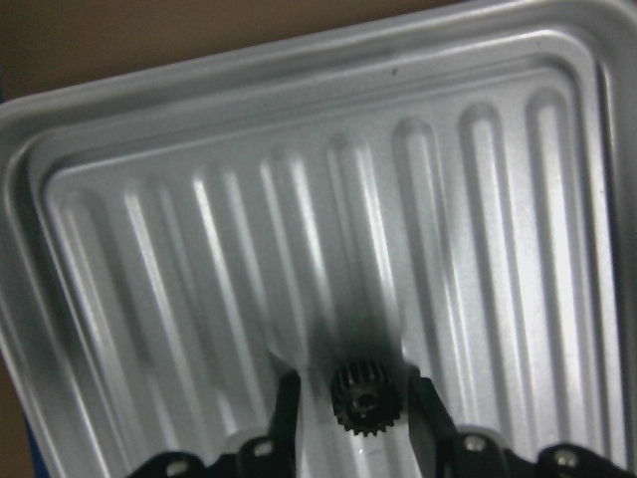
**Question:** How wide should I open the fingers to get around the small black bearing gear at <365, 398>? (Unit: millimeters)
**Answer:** roughly 21 millimeters

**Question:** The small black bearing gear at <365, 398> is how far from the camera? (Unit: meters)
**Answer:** roughly 0.147 meters

